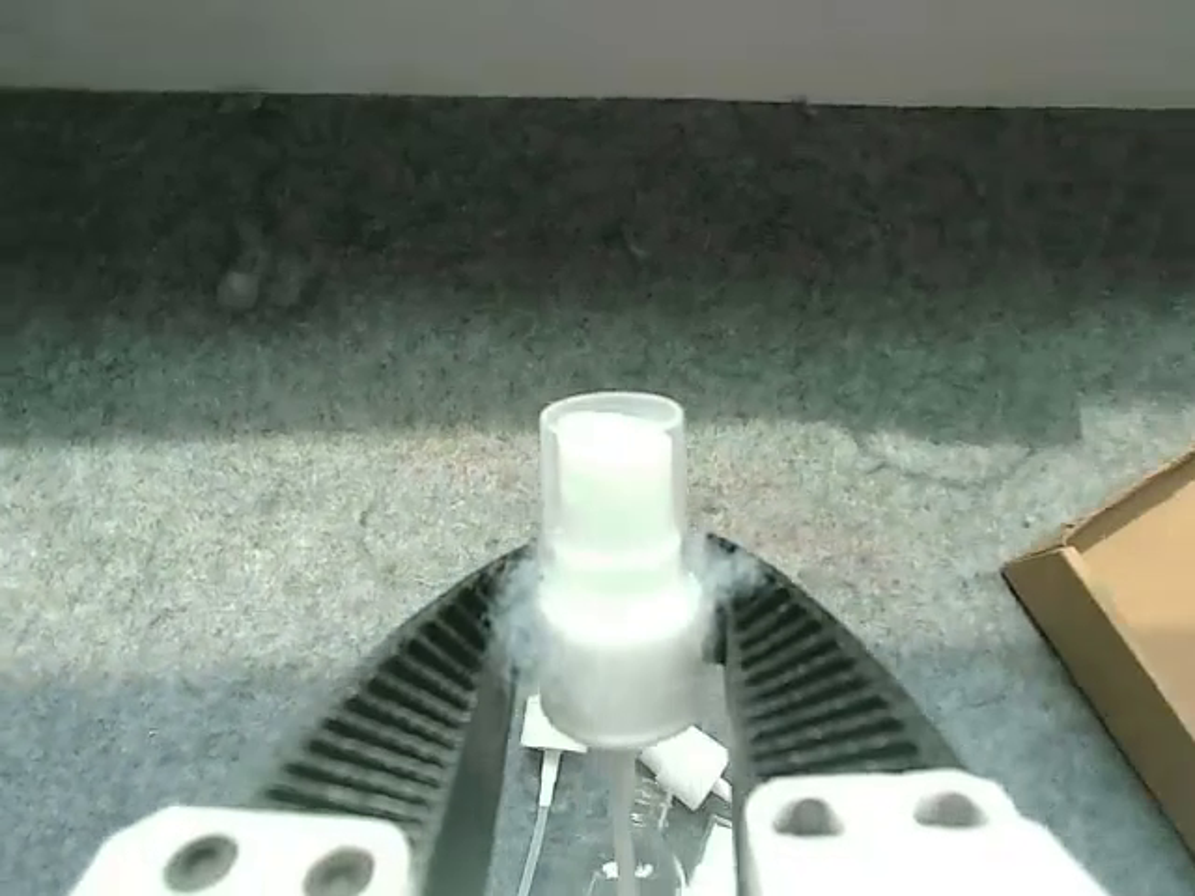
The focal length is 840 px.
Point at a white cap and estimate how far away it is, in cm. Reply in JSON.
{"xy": [624, 615], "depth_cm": 10.3}
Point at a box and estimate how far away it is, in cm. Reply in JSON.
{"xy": [1126, 633], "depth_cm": 29.3}
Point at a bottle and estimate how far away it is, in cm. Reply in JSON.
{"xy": [658, 867], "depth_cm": 28.6}
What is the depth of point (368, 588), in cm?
30.3
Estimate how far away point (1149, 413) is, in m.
0.368
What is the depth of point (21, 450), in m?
0.302
